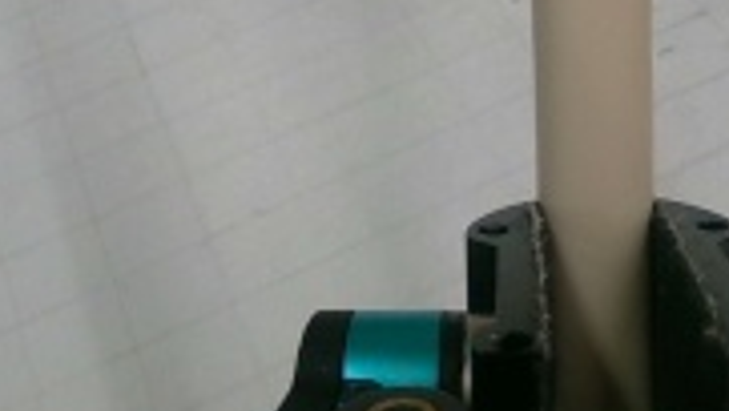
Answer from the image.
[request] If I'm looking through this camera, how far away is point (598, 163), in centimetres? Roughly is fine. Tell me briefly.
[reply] The depth of point (598, 163) is 9 centimetres.
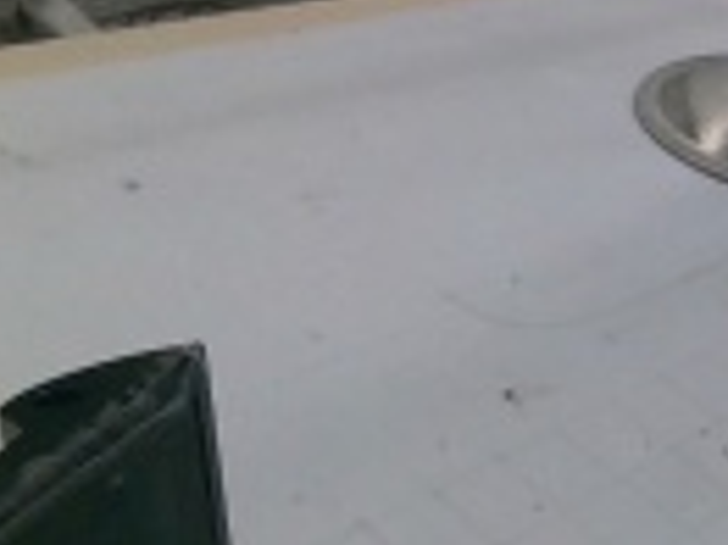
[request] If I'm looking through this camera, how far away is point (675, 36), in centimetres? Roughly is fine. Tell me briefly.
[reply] The depth of point (675, 36) is 57 centimetres.
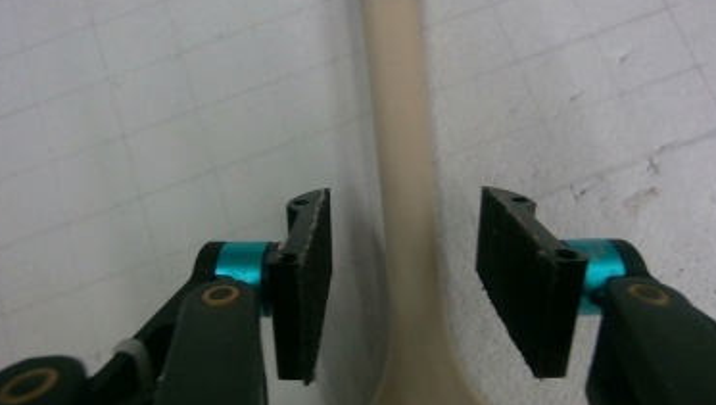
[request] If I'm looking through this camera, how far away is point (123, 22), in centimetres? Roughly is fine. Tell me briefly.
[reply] The depth of point (123, 22) is 13 centimetres.
